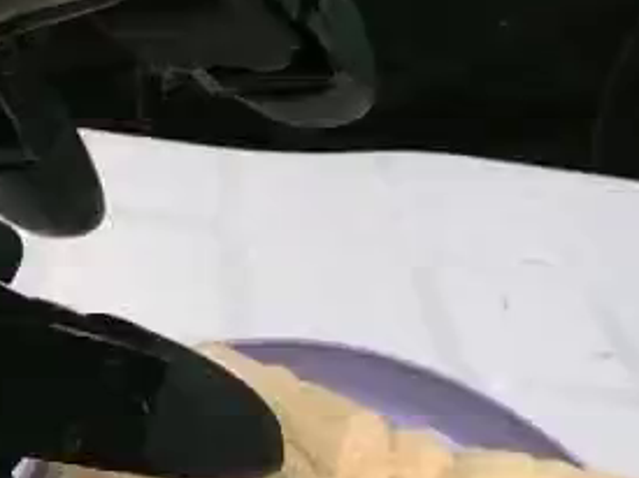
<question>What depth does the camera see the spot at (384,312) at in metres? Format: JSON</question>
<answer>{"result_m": 0.418}</answer>
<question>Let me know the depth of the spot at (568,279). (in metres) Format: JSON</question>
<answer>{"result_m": 0.477}</answer>
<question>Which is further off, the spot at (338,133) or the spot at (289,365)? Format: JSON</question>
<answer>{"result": "spot at (338,133)"}</answer>
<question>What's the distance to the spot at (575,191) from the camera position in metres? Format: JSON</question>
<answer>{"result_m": 0.566}</answer>
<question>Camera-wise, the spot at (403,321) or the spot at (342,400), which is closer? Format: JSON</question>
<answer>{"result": "spot at (342,400)"}</answer>
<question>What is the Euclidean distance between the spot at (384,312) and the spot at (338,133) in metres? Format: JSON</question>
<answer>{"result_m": 0.483}</answer>
